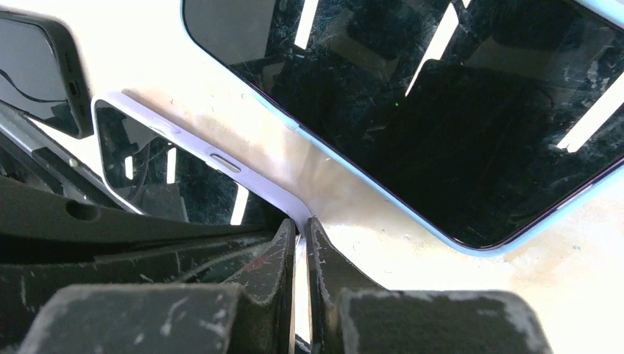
[INFO] claw tip to the blue-rimmed phone at pixel (x=442, y=110) distance: 8 cm
[INFO] L/R offset from the gripper to the black phone case at pixel (x=36, y=74): left: 18 cm
[INFO] forward gap from fingertips along the gripper's pointing direction to the black phone case at pixel (x=36, y=74): 11 cm
